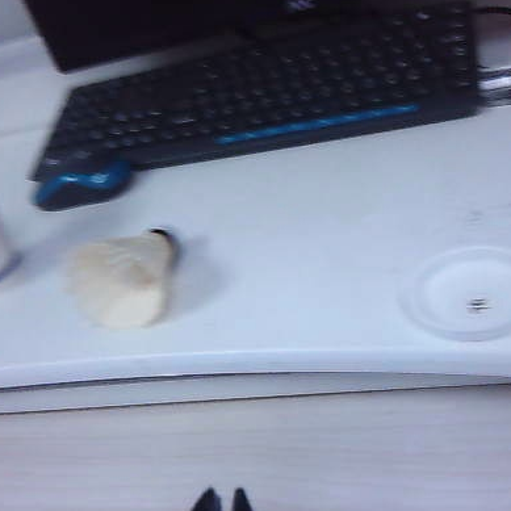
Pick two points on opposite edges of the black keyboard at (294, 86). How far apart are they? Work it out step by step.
Real size ≈ 42.3 cm
Endpoints: (55, 126), (475, 56)
Size in the image = sqrt((475 - 55)^2 + (126 - 56)^2) = 426 px
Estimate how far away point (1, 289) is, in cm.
45.7
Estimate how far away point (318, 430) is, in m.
0.35
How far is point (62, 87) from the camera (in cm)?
74.3
